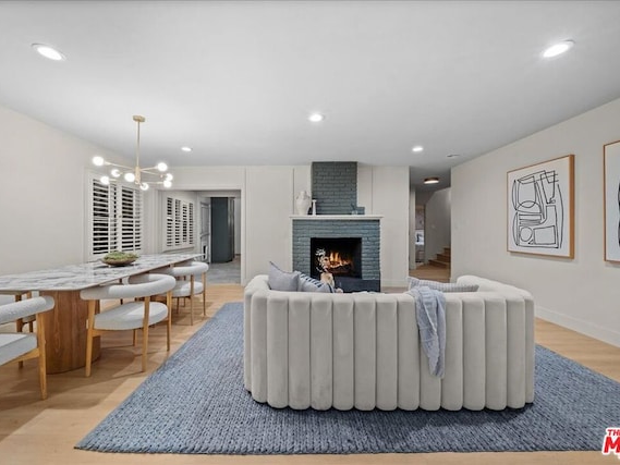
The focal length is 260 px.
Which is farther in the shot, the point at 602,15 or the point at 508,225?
the point at 508,225

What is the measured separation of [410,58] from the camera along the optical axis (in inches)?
77.3

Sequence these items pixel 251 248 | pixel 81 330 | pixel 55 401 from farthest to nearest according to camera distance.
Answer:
pixel 251 248
pixel 81 330
pixel 55 401

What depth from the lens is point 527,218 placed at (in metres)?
3.67

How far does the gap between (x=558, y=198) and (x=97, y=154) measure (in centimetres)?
647

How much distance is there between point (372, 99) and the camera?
258cm

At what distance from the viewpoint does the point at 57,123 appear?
3190mm

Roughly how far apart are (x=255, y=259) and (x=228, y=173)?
1.87m

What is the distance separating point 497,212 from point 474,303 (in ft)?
11.4

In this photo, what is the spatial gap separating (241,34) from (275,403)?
2.40 meters

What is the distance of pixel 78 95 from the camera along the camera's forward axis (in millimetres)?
2489

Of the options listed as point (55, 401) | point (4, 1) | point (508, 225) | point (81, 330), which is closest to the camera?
point (4, 1)

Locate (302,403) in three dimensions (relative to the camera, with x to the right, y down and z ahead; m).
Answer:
(-0.05, 1.08, 1.66)

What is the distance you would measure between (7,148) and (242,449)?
12.6 feet

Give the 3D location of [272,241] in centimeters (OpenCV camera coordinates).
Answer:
(-77, 18, 542)

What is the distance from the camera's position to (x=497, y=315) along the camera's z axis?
5.33ft

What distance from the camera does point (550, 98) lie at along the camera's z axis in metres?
2.62

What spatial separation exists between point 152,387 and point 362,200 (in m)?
4.48

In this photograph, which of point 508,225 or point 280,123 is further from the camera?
point 508,225

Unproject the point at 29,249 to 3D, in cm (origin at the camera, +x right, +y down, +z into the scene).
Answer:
(-330, 20, 305)

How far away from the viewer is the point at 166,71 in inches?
82.6

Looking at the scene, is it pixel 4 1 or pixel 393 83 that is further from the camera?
pixel 393 83

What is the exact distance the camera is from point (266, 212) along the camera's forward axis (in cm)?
542
